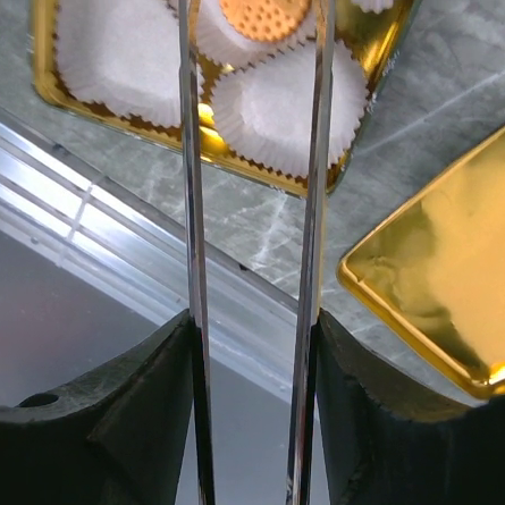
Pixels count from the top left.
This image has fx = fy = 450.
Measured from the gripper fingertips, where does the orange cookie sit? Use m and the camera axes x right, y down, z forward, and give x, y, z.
0.003, -0.144, 0.077
